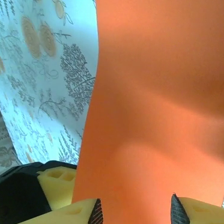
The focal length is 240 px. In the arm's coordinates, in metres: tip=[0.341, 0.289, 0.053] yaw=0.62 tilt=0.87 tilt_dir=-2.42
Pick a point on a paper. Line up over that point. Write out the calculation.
Paper: at (180, 83)
Spot straight below the gripper: (199, 163)
Error right in the image ≈ -0.015 m
Error up in the image ≈ 0.038 m
Image right, in the arm's axes = (cos(yaw), sin(yaw)) = (cos(0.62), sin(0.62)) = (0.814, 0.581)
Image up, in the arm's axes = (-sin(yaw), cos(yaw)) = (-0.581, 0.814)
Move = error right × image right + error up × image up = -0.015 × (0.814, 0.581) + 0.038 × (-0.581, 0.814) = (-0.034, 0.022) m
Target = tip + move = (0.341, 0.289) + (-0.034, 0.022) = (0.307, 0.311) m
Length of the move = √((-0.034)² + 0.022²) = 0.040 m
Lined up to begin with (within 0.02 m)? 0.040 ≥ 0.02, so no
